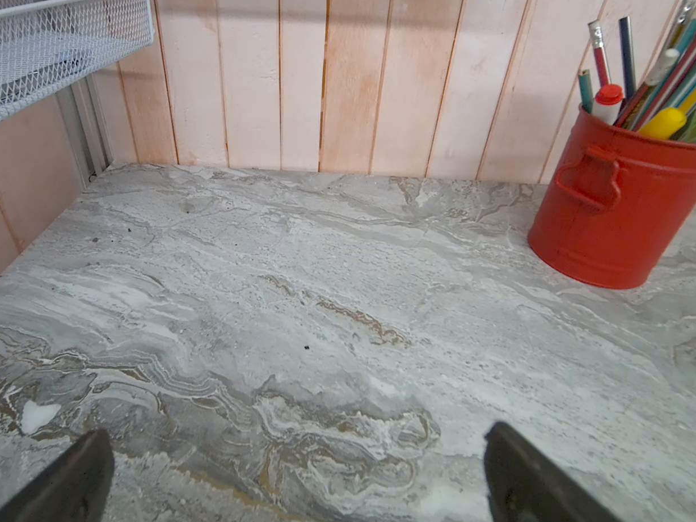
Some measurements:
Along the gripper's pointing direction, the red pencil cup at pixel (616, 207) lies ahead of the fingertips by 18.7 cm.
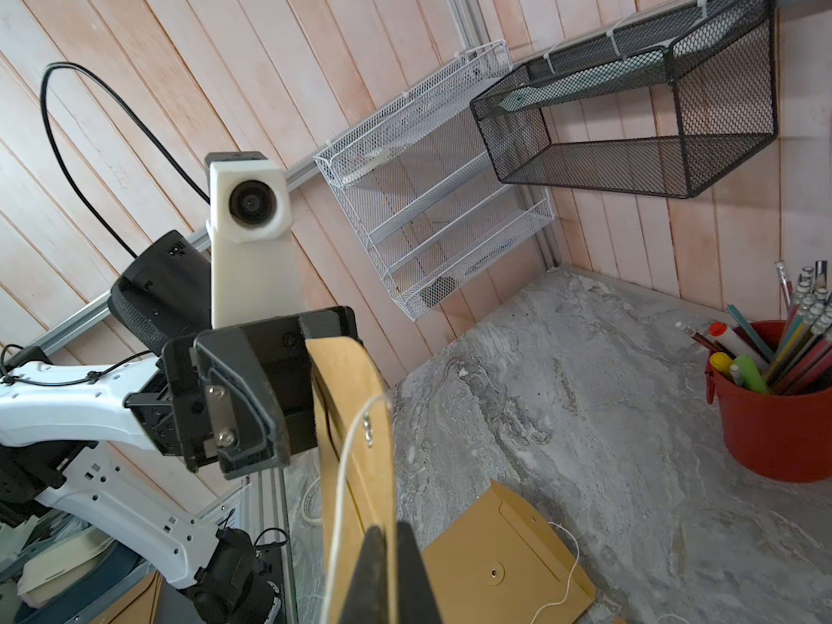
Along the gripper's pointing direction, the red pencil pot at pixel (781, 425) lies ahead of the fingertips by 22.4 cm.
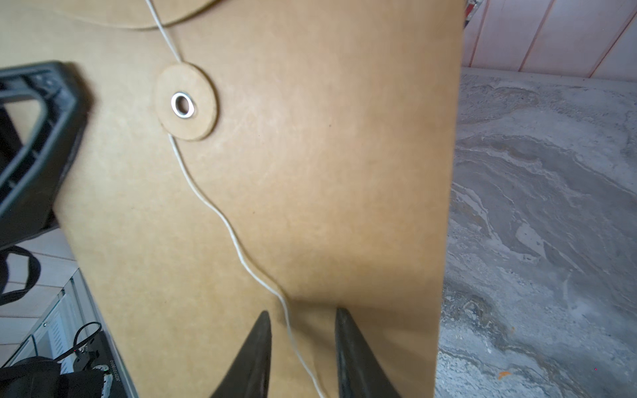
Along the gripper's pointing direction, the button disc at pixel (186, 103) lies ahead of the fingertips by 2.2 cm.
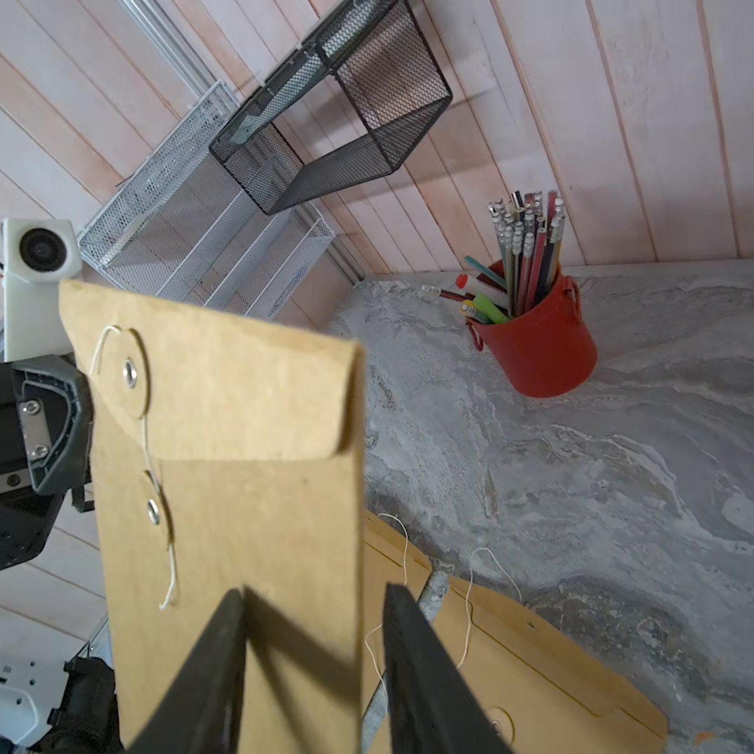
Along the gripper's pointing direction, the red pen pot at pixel (539, 339) lies ahead of the fingertips by 31.7 cm.
